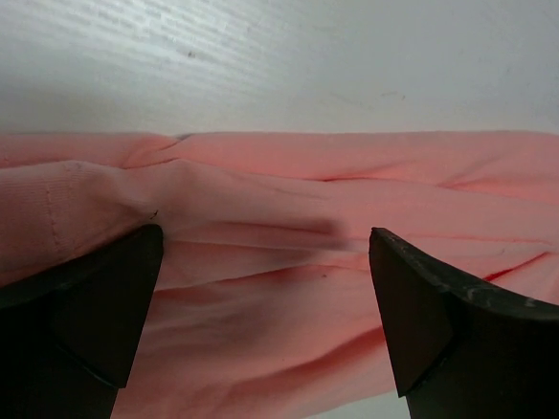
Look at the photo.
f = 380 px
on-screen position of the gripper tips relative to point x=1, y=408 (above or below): above
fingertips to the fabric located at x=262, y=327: 6.5 centimeters
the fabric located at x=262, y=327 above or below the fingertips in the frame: below
